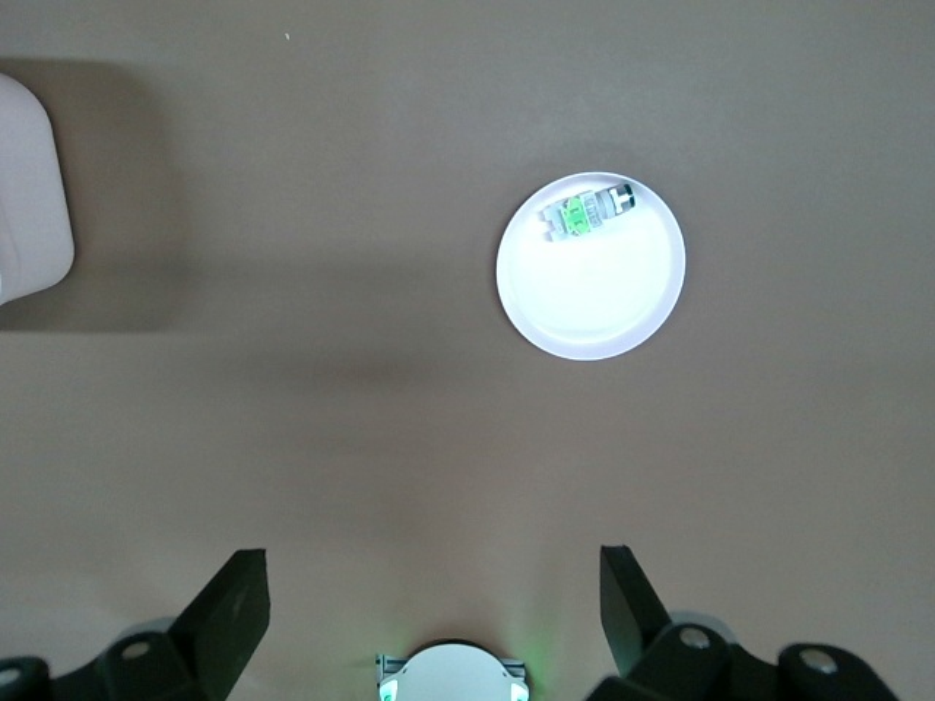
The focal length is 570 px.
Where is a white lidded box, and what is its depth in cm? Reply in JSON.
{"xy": [31, 192], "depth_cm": 48.6}
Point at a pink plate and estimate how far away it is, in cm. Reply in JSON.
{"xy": [590, 301], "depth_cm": 57.4}
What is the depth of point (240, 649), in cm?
13.1
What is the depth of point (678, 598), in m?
0.679
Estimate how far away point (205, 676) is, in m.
0.115
